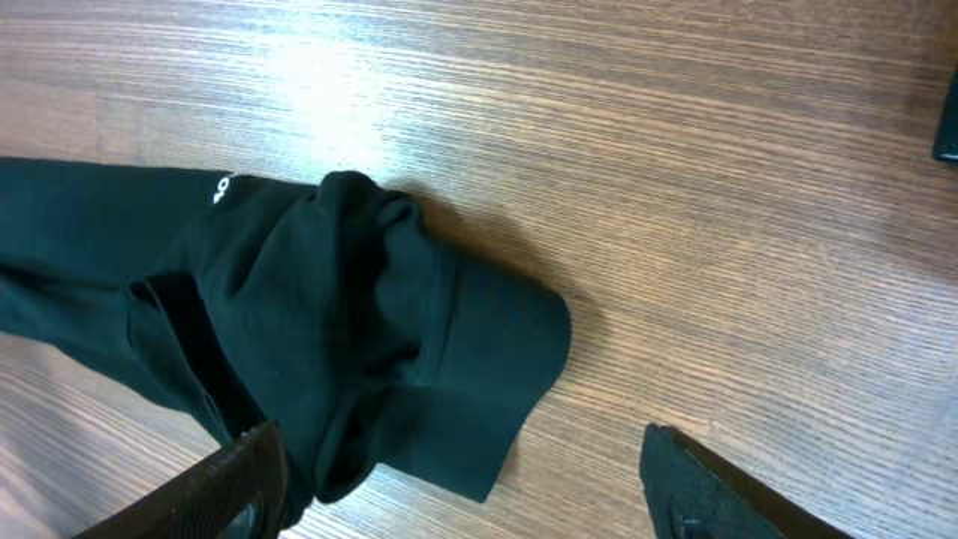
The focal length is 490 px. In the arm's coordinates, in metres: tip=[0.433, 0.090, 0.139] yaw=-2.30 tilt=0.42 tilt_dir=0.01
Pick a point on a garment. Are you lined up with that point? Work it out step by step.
Garment: pixel (267, 298)
Going straight down, the gripper lands at: (558, 312)
Error right in the picture ≈ -0.123 m
Error up in the picture ≈ 0.005 m
Picture right, in the arm's axes = (cos(yaw), sin(yaw)) = (cos(-2.30), sin(-2.30)) = (-0.666, -0.746)
Picture up, in the arm's axes = (-sin(yaw), cos(yaw)) = (0.746, -0.666)
Move = error right * picture right + error up * picture up = -0.123 * (-0.666, -0.746) + 0.005 * (0.746, -0.666) = (0.086, 0.088) m
Target = tip + move = (0.433, 0.090) + (0.086, 0.088) = (0.519, 0.178) m
Length of the move = sqrt(0.086^2 + 0.088^2) = 0.123 m
Lined up (within 0.02 m)? 0.123 >= 0.02, so no
